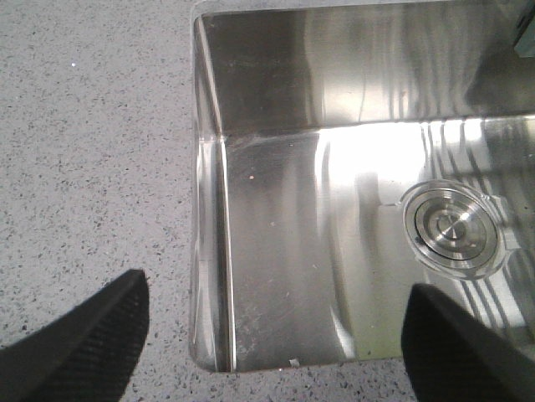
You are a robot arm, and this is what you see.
**Question:** is the round strainer drain at (x=454, y=234) thinner than 8 cm across
**Answer:** no

**Question:** Along the viewing direction, how far away is the round strainer drain at (x=454, y=234)? No need to be exact.
**Answer:** 50 cm

